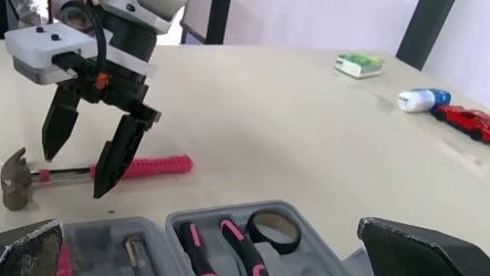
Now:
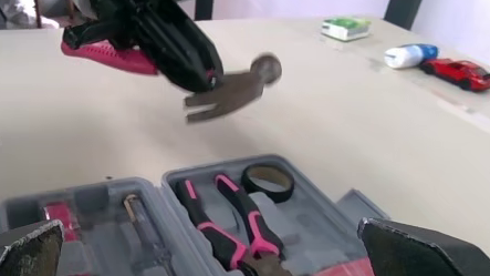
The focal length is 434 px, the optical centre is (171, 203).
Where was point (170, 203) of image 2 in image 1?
[173, 249]
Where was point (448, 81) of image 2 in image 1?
[459, 130]
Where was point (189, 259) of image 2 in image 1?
out of view
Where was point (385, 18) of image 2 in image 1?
[397, 55]
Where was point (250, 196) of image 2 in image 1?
[255, 247]
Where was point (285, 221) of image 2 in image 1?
out of view
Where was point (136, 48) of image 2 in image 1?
moved
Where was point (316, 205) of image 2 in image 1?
[323, 261]
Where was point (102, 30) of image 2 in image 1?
moved
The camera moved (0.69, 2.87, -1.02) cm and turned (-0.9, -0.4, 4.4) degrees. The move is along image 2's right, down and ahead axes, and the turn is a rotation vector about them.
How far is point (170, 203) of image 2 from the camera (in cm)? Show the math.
Same point in image 1: (173, 249)
Lens distortion: small
Without the rotation = (173, 249) rotated by (0.9, 0.4, -4.4) degrees = (179, 242)
Disparity in y = 242 - 203 = 39 px
Pixels from centre = 242 - 203 = 39 px
Depth = (focal length * move down - pixels from centre * move ahead) / disparity = (434 * 2.87 - 39 * (-1.02)) / 39 = (1245.58 - (-39.78)) / 39 = 1285.36 / 39 = 33.0 cm
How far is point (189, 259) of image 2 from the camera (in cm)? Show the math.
Same point in image 1: out of view, so can't triangulate
Depth: about 28.2 cm
